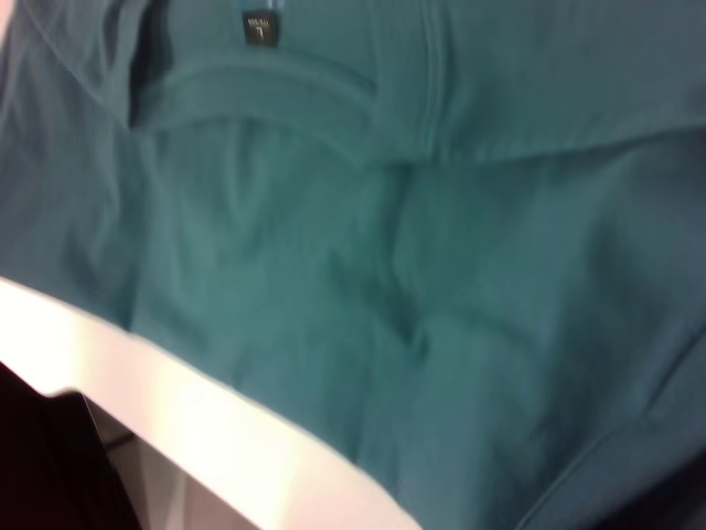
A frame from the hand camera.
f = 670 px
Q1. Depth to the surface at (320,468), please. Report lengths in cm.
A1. 32.5 centimetres

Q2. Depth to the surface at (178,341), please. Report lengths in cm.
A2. 38.7 centimetres

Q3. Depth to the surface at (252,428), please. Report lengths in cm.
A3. 35.4 centimetres

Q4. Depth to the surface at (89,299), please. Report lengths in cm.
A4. 44.5 centimetres

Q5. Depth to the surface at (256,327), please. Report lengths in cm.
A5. 34.5 centimetres

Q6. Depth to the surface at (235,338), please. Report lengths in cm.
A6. 35.5 centimetres

